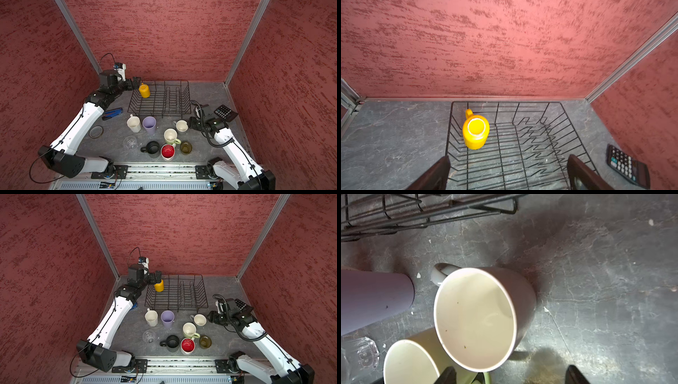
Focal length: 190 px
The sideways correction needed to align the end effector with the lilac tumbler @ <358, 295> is 18.6 centimetres to the left.
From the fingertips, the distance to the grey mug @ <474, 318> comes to 12.4 centimetres.
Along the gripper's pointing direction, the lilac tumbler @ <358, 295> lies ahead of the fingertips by 14.0 centimetres.
